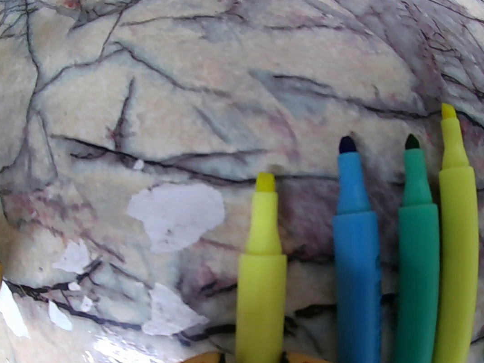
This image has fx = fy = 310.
The gripper lines up with the blue pen @ (356, 250) by moving to the right.
The vertical direction in the image that takes the gripper toward the yellow highlighter @ (261, 273) is up.
Measured against the blue pen @ (356, 250), the yellow highlighter @ (261, 273) falls to the left in the image.
